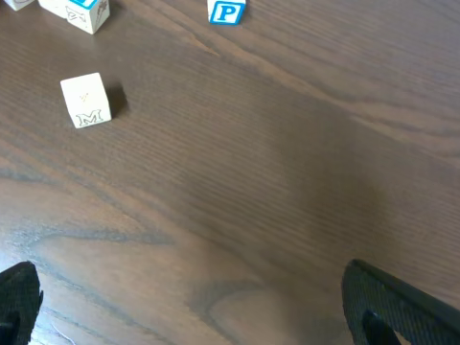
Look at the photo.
(1) What's the planar correction from the current tool axis to the block at x=83, y=89?
Solution: 8.0 cm to the left, 2.9 cm up
(2) Which side of the fingers is the cube at x=91, y=17 on, and how far over?
Solution: 8.4 cm to the left
(3) From the camera's perspective on the wrist, up or down to point at the cube at x=91, y=17?
Solution: up
(4) How far is it, along the gripper's heading, from the fingertips to the cube at x=91, y=17?
Solution: 22.7 cm
